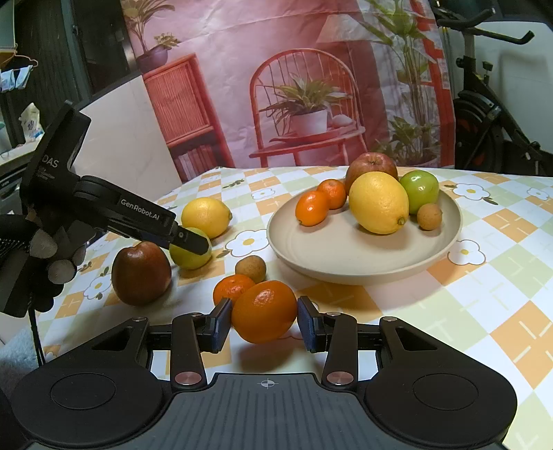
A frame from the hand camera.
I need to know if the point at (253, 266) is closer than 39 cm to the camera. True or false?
True.
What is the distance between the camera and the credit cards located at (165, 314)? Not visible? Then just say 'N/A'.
N/A
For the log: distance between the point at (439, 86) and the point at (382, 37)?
~33.7 cm.
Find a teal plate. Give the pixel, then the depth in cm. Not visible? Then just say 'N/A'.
N/A
